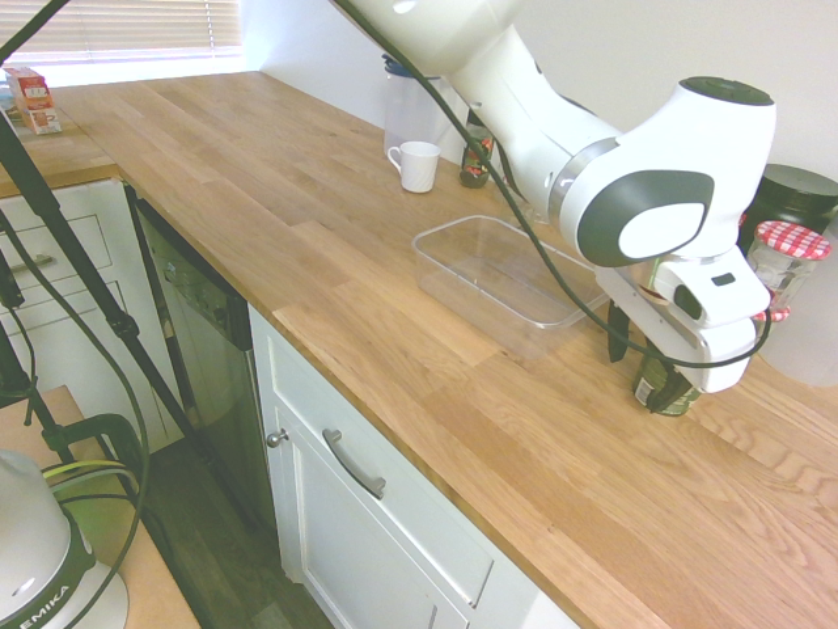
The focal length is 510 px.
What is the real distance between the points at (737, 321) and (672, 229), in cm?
11.4
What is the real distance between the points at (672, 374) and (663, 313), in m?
0.068
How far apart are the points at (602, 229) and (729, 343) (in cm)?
16.9
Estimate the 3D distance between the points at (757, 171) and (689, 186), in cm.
6.9
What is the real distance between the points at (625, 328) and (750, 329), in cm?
16.6
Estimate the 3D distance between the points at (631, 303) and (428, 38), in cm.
38.9
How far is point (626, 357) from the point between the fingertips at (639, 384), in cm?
4.2
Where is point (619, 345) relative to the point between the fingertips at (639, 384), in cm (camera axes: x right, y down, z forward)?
-2.0, -4.6, 0.8
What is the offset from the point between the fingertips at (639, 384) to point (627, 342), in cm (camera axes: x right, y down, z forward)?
-1.0, -5.0, 1.0
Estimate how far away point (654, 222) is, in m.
0.377
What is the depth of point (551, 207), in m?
0.420
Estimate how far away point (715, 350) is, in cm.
44.0
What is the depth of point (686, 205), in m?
0.372
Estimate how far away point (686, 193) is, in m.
0.369
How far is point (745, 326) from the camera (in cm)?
44.3
